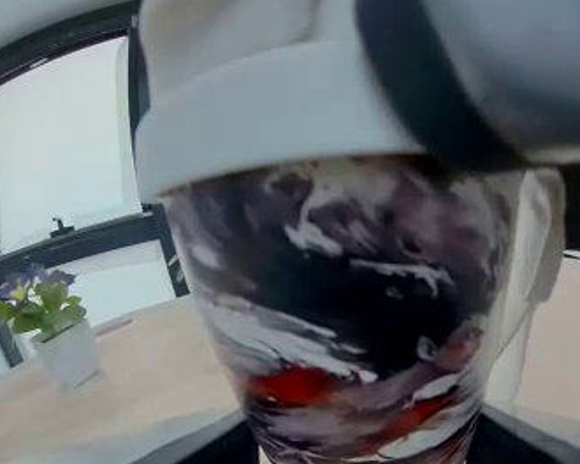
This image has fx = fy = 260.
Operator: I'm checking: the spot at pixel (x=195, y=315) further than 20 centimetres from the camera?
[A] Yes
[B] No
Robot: A
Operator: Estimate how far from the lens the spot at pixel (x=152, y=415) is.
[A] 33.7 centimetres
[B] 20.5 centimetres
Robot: B
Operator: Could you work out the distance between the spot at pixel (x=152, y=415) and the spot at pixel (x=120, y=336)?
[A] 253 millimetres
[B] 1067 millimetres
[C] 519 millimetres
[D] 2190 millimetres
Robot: A
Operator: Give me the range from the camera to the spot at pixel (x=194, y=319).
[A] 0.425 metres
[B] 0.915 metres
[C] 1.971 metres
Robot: A
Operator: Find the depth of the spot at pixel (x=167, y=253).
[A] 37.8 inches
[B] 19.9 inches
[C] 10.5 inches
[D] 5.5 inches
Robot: A
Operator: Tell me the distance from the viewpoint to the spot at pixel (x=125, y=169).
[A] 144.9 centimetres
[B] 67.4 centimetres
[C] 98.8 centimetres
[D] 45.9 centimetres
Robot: C
